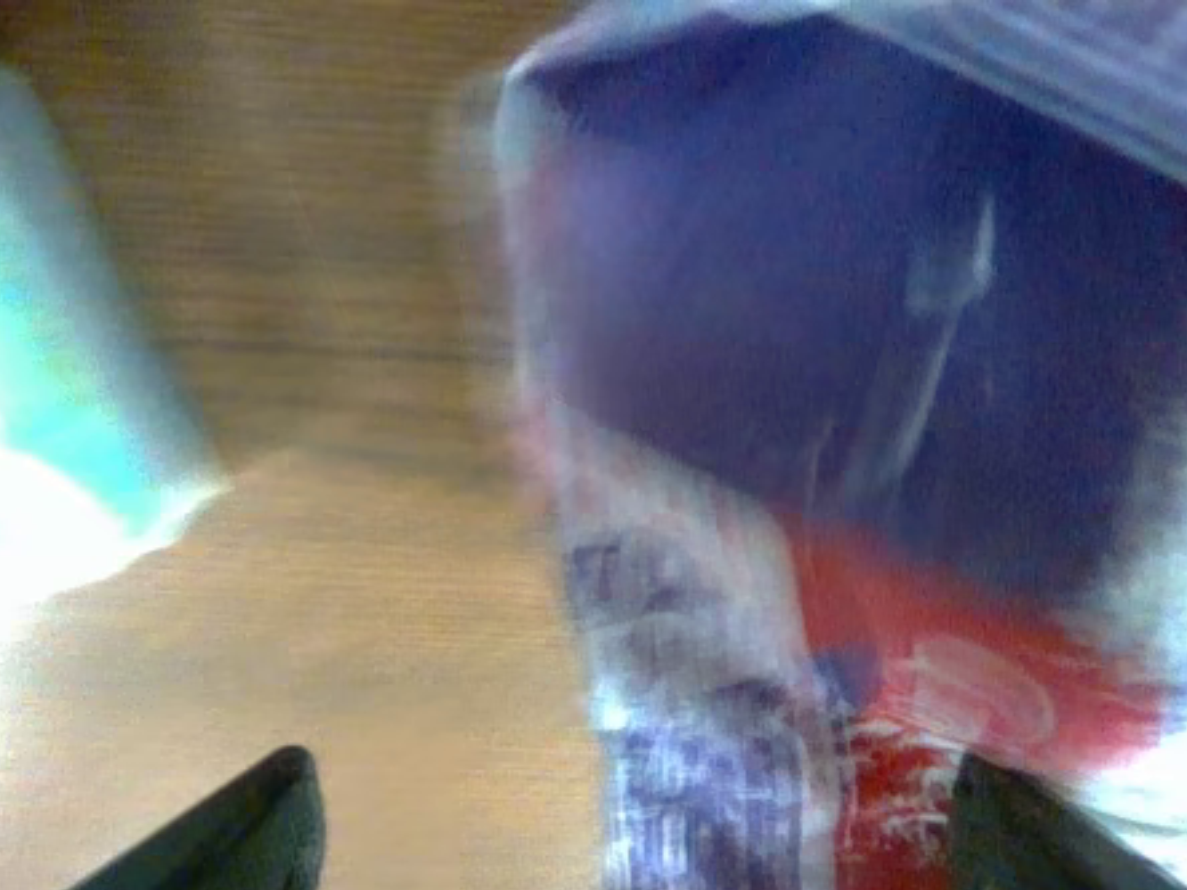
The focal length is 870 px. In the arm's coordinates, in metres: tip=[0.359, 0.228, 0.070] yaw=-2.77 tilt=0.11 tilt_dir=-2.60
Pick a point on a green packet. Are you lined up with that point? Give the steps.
Green packet: at (62, 482)
Spot straight below the gripper: (582, 500)
Offset right in the image ≈ -0.086 m
Offset up in the image ≈ 0.013 m
Image right, in the arm's axes = (cos(yaw), sin(yaw)) = (cos(-2.77), sin(-2.77)) = (-0.932, -0.363)
Image up, in the arm's axes = (-sin(yaw), cos(yaw)) = (0.363, -0.932)
Move = offset right · image right + offset up · image up = -0.086 · (-0.932, -0.363) + 0.013 · (0.363, -0.932) = (0.085, 0.019) m
Target = tip + move = (0.359, 0.228) + (0.085, 0.019) = (0.444, 0.247) m
Length of the move = √(0.085² + 0.019²) = 0.087 m
Lined up (within 0.02 m)? 0.087 ≥ 0.02, so no
